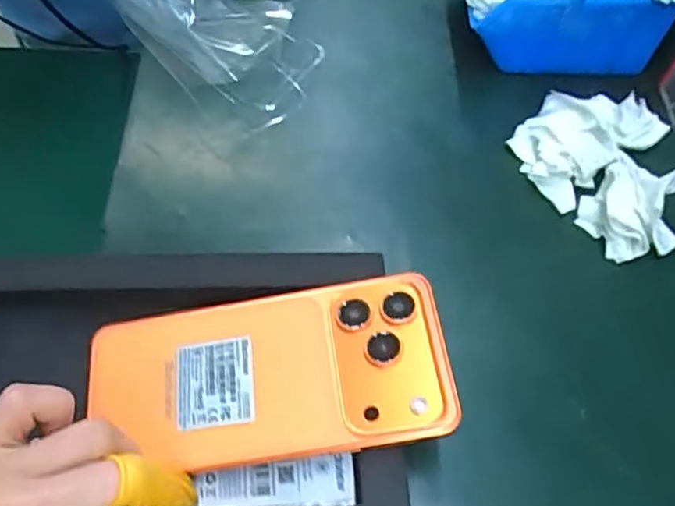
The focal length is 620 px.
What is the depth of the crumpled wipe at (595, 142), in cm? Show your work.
Edge pixels: (536, 189), (644, 101)
Real span ≈ 8.6 cm
Span in pixels = √((644 - 536)² + (189 - 101)²) = 139 px
Depth = focal length · real span / span in pixels = 620 · 8.6 / 139 = 38.4 cm
